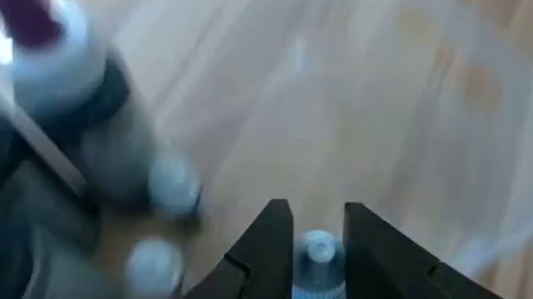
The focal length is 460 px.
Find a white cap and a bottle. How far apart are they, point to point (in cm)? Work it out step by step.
White cap: pixel (152, 268), depth ≈ 15.6 cm
Bottle: pixel (75, 93), depth ≈ 14.0 cm
Offset across the image ≈ 6.1 cm
Depth offset = 15.6 - 14.0 = 1.6 cm
Straight-line distance = √(offset across the image² + depth offset²) = √(6.1² + 1.6²) = 6.3 cm
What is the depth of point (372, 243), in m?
0.084
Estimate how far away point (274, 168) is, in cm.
22.4
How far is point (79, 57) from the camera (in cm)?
13.8
